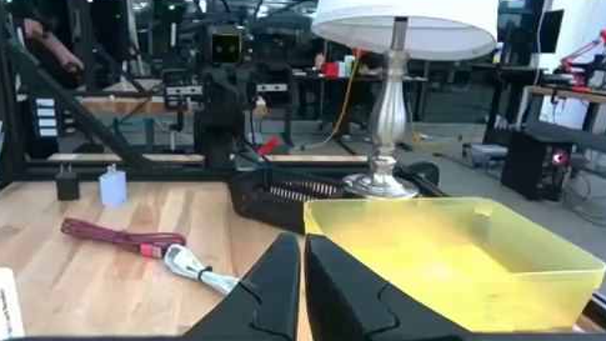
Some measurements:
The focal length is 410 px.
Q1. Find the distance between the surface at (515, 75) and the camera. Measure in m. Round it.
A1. 4.2 m.

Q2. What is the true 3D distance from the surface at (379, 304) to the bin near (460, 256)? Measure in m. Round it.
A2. 0.5 m.

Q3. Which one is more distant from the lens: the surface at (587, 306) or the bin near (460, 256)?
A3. The bin near (460, 256).

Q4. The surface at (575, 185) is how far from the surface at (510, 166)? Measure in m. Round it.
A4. 0.6 m.

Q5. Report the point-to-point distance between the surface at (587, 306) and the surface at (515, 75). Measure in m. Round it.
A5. 4.4 m.

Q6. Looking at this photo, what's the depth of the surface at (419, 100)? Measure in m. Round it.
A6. 5.5 m.

